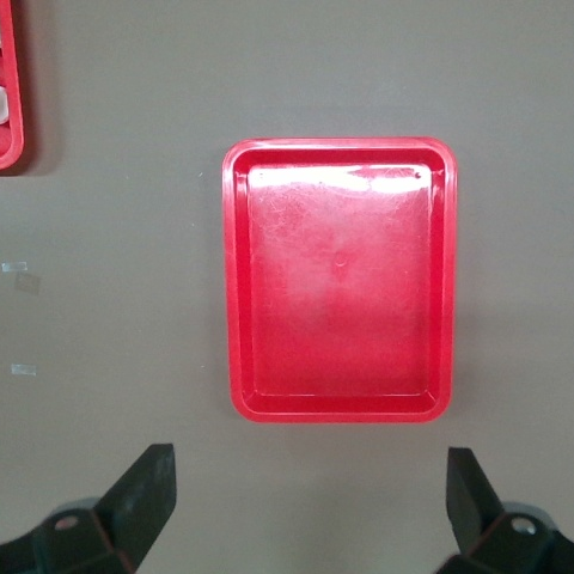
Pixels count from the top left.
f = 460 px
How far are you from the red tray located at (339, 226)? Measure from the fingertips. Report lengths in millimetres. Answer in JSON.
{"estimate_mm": 413}
